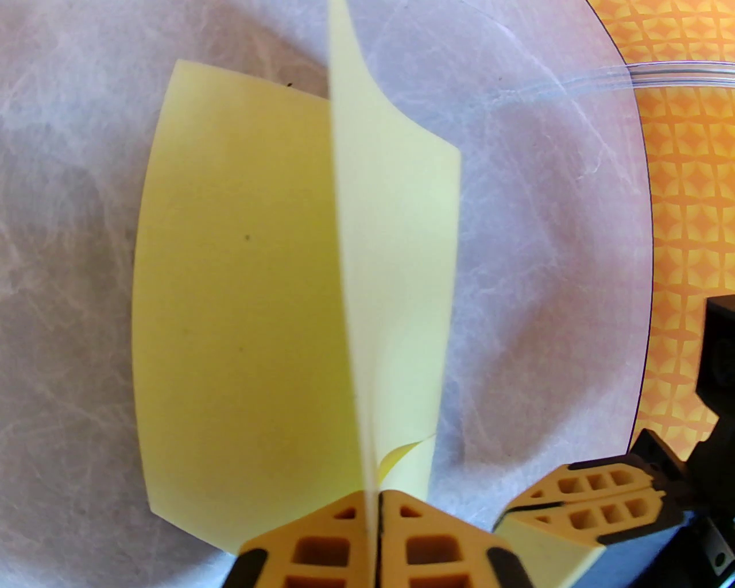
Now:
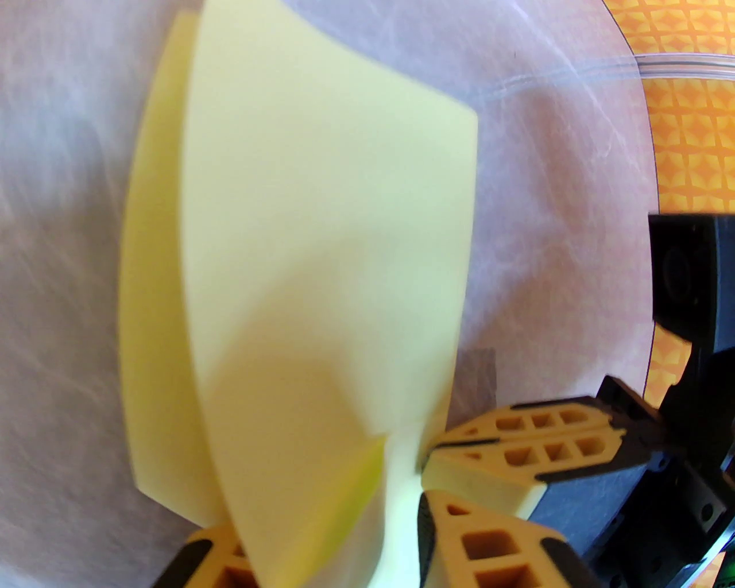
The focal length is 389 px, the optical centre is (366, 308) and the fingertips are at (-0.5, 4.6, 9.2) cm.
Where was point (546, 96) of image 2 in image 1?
[532, 117]
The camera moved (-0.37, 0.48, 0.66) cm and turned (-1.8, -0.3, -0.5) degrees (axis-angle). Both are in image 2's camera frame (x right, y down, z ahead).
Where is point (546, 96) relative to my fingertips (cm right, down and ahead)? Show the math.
Match in image 1: (532, 117)
Lens distortion: small
Without the rotation = (532, 117) rotated by (1.8, 0.3, 0.5) degrees = (539, 103)
Parallax in x = 539 - 546 = -7 px, too small to triangulate
Depth ≈ 15.5 cm
Right of the camera ≈ 9.1 cm
Down from the camera ≈ -10.7 cm
Offset = (right, down, depth) - fingertips = (9.1, -10.7, 15.5) - (-0.5, 4.6, 9.2) = (9.6, -15.3, 6.3) cm
Between the fingers? no
